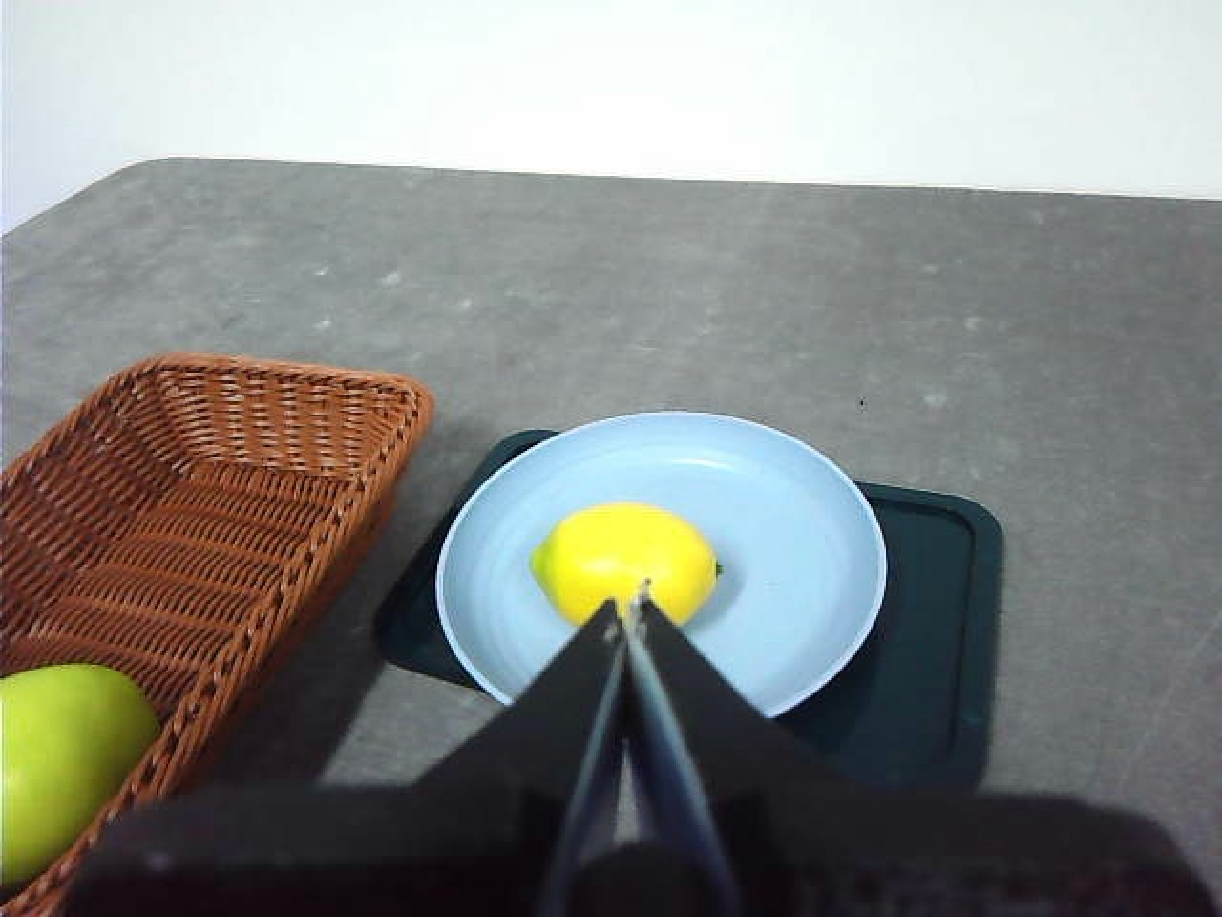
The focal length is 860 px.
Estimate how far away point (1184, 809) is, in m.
0.303
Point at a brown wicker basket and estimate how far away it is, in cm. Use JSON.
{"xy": [197, 511], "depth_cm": 45.7}
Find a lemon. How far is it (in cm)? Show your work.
Location: (604, 549)
Edge pixels: (531, 563), (716, 563)
Size in the image = 716 - 531 = 185 px
Real size ≈ 7.7 cm
Depth = focal length × real size / size in the image = 860 × 7.7 / 185 = 35.8 cm
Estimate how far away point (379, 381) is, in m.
0.440
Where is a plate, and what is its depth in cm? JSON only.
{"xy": [787, 520], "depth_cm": 40.7}
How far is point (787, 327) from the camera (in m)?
0.555
